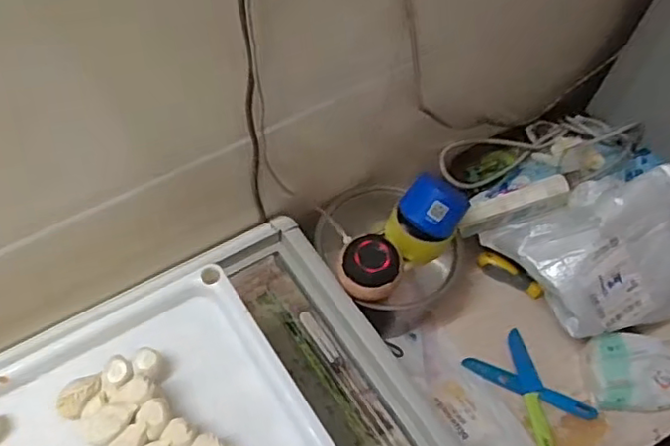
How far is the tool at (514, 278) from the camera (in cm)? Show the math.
Opposite edges: (477, 255), (544, 292)
True size across the line of sight ≈ 11.5 cm
Size in pixels = √((544 - 477)² + (292 - 255)²) = 77 px
Focal length ≈ 620 px
Distance = focal length × true size / size in pixels = 620 × 11.5 / 77 = 92.6 cm
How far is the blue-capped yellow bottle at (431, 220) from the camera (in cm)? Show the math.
Opposite edges: (454, 186), (403, 262)
True size across the line of sight ≈ 11.9 cm
Size in pixels = √((454 - 403)² + (262 - 186)²) = 92 px
Distance = focal length × true size / size in pixels = 620 × 11.9 / 92 = 80.2 cm
